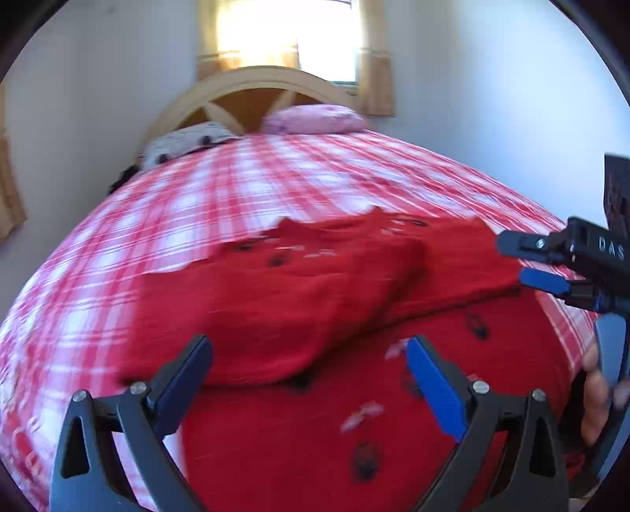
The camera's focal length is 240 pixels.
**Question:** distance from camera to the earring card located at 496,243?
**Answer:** Not in this picture

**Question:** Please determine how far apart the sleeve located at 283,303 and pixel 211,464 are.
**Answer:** 15.7 cm

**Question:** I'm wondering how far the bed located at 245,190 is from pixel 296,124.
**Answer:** 94.6 cm

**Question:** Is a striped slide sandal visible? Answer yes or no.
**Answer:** No

